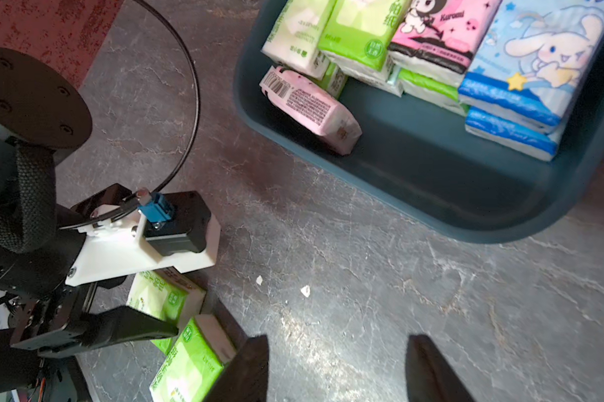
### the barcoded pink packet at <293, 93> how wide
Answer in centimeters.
approximately 2.8 cm

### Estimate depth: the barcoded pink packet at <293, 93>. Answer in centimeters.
approximately 25.0 cm

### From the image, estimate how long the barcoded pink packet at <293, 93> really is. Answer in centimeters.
approximately 8.6 cm

